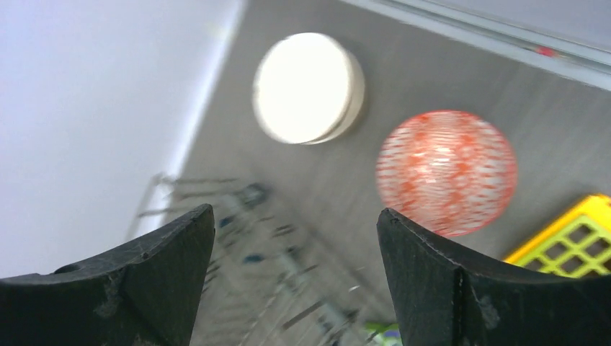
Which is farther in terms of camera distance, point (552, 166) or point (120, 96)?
point (120, 96)

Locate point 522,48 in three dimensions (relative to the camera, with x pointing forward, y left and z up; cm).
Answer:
(29.9, -21.3, 12.4)

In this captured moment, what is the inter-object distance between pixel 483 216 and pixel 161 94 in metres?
0.488

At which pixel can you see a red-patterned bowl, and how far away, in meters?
[447, 169], 0.288 meters

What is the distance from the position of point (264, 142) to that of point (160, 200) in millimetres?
293

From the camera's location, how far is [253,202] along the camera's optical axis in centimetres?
46.7

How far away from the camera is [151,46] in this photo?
1.503 feet

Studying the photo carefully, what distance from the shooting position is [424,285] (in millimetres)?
95

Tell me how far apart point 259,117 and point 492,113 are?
31.5 centimetres

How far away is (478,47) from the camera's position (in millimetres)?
319

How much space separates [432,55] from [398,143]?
4.64 inches

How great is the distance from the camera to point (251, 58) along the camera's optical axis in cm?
50.0

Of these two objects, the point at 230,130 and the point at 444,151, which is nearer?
the point at 444,151

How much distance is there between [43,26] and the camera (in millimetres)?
361

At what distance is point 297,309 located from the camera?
17.38 inches

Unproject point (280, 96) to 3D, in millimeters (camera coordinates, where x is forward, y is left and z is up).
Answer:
(347, 23, 89)

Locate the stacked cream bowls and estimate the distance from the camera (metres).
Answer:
[305, 86], 0.329 metres

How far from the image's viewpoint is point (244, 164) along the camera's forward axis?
505mm

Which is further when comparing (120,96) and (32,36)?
(120,96)
